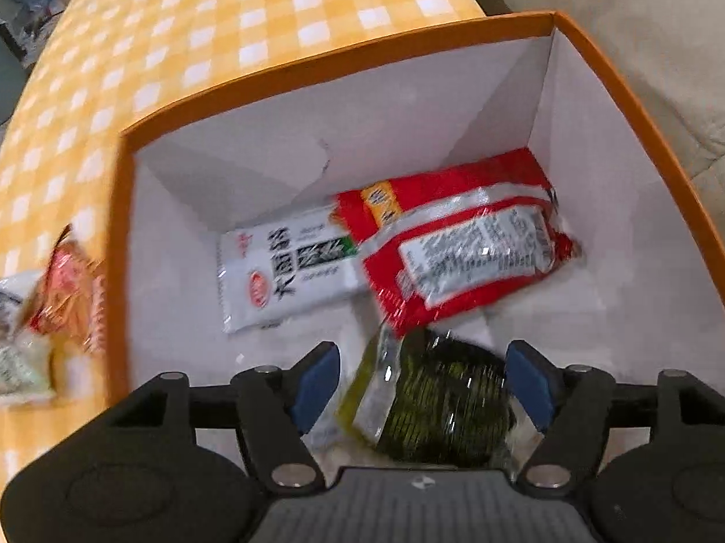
A grasp on the red snack bag at column 451, row 240 requires a jaw opening of about 3.1 inches.
The camera sees the red snack bag at column 451, row 240 at a depth of 8.3 inches.
